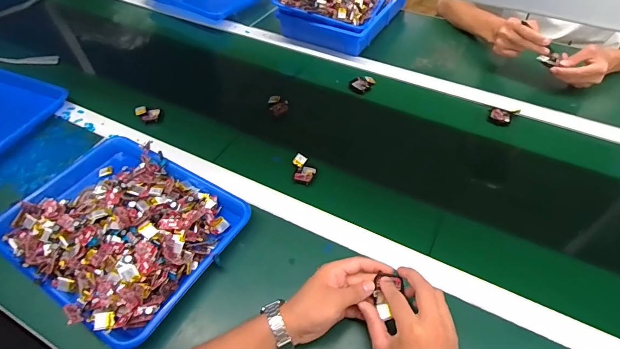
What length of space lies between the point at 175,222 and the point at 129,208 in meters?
0.072

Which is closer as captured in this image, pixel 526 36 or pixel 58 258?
pixel 58 258

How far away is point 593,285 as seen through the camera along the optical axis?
48.7 centimetres

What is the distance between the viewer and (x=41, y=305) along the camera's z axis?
2.096 feet

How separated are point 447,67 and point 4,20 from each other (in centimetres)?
121.9

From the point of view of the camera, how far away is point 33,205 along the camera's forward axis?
572 millimetres

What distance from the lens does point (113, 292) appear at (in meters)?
0.466

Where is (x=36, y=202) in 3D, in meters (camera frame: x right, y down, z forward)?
(-0.427, 0.045, 0.580)

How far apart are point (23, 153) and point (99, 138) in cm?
12.5

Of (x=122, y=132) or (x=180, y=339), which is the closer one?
(x=180, y=339)

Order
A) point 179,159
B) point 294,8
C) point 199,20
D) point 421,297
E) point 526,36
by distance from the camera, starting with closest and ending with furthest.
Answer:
point 421,297 → point 179,159 → point 526,36 → point 294,8 → point 199,20

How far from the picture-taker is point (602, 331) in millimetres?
460

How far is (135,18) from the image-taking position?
1.288 metres

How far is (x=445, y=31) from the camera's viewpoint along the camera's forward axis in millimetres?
904

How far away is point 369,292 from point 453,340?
106 mm

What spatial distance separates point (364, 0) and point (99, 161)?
26.29 inches

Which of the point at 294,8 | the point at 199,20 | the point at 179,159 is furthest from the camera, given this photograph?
the point at 199,20

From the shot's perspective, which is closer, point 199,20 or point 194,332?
point 194,332

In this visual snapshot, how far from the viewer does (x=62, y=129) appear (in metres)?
0.713

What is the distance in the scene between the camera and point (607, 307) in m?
0.464

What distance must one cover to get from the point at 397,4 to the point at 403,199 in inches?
21.20

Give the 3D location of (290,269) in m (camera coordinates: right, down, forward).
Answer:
(-0.027, 0.141, 0.524)

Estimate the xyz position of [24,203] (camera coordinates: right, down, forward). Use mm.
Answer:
(-435, 45, 568)
